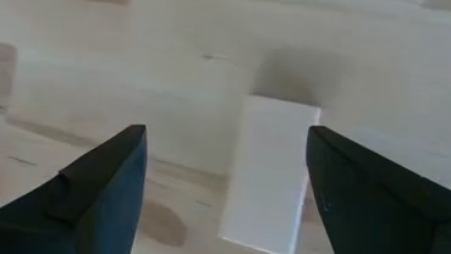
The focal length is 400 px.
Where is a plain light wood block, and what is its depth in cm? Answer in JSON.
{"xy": [269, 177], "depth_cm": 15.6}
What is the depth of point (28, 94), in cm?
21.6
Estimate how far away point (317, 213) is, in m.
0.16
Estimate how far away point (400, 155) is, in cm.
15.3
